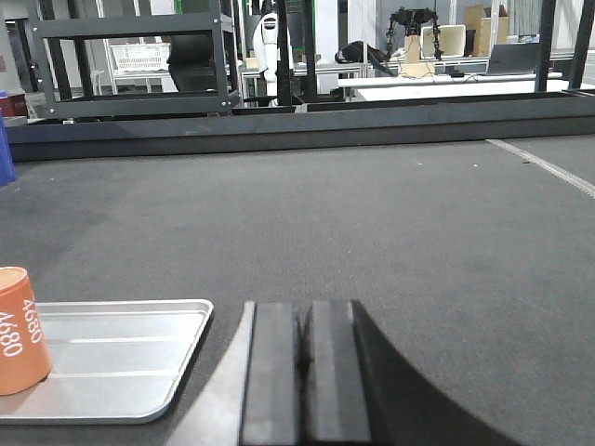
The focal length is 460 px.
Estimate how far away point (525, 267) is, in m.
0.475
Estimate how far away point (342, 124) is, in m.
1.024
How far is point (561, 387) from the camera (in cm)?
31.7
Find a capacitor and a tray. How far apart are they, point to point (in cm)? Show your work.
Capacitor: pixel (20, 329), depth: about 33.3 cm
Tray: pixel (112, 363), depth: about 36.2 cm
Gap in the image plane: about 6.5 cm
Depth gap = 36.2 - 33.3 = 2.9 cm
Distance = sqrt(gap in the image plane^2 + depth gap^2) = sqrt(6.5^2 + 2.9^2) = 7.1 cm
